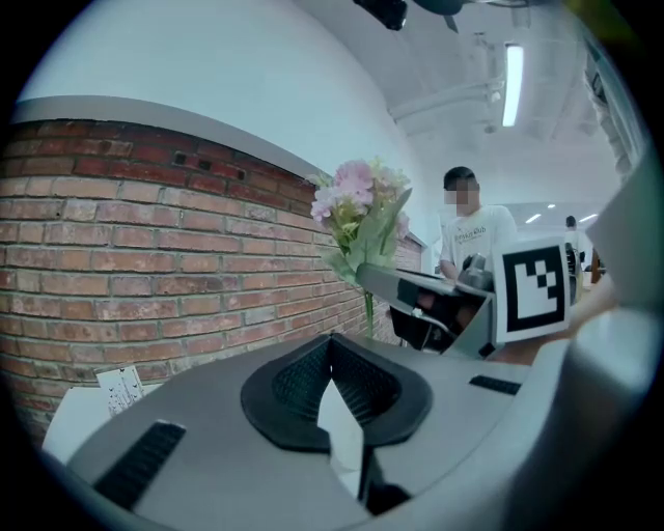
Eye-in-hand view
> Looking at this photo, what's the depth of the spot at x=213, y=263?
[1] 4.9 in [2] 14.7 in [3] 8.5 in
2
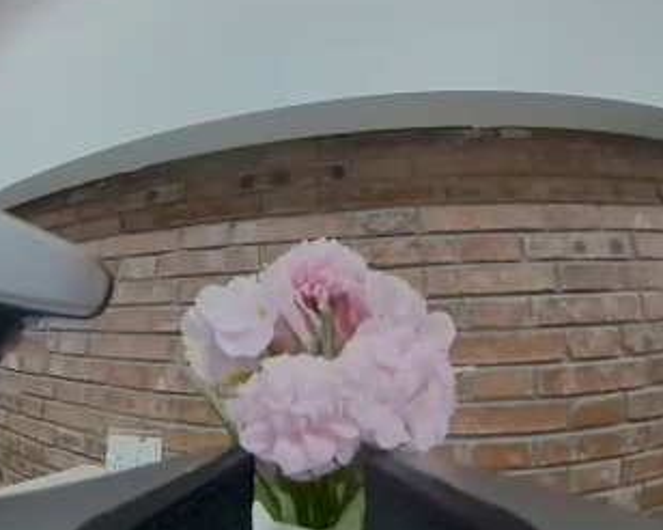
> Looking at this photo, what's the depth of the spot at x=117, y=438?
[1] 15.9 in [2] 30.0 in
1
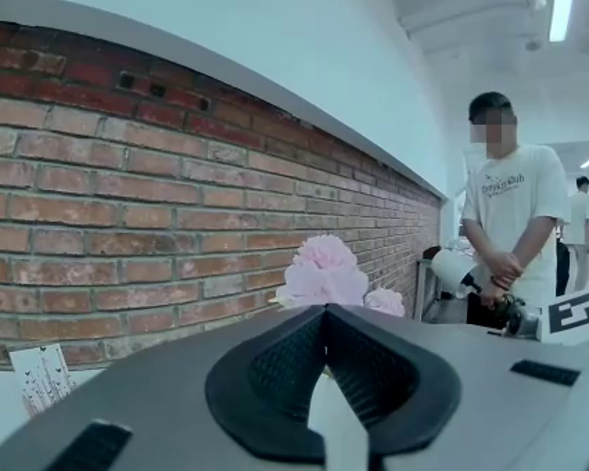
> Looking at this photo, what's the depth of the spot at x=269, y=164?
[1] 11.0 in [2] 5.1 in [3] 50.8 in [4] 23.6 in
4
